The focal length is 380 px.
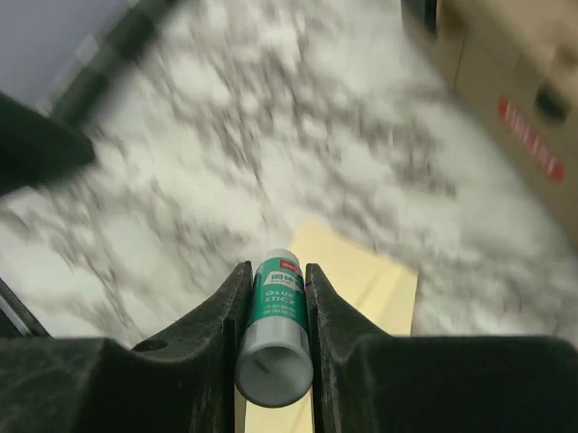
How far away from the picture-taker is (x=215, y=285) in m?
0.403

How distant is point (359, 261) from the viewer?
0.368 meters

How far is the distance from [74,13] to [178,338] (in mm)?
661

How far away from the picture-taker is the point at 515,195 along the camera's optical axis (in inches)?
13.57

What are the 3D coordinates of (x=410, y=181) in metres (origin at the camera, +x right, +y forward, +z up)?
(0.122, 0.376, 0.035)

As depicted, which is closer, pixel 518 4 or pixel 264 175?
pixel 518 4

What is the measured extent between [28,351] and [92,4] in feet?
2.290

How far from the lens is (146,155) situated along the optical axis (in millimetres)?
478

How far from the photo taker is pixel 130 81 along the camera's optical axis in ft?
1.705

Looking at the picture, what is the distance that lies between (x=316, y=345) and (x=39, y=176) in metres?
0.153

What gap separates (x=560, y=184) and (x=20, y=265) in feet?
1.945

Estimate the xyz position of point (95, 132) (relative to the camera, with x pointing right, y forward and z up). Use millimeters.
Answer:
(-260, 512, 113)

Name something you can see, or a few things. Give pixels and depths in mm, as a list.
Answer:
- green-and-white glue stick [276, 320]: 104 mm

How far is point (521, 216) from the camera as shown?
33.8 cm

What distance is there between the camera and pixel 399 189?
0.377 meters

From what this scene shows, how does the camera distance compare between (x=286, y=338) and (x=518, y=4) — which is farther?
(x=518, y=4)

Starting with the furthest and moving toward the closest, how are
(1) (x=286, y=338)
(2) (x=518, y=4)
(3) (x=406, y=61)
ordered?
(3) (x=406, y=61)
(2) (x=518, y=4)
(1) (x=286, y=338)

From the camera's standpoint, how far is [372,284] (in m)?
0.359
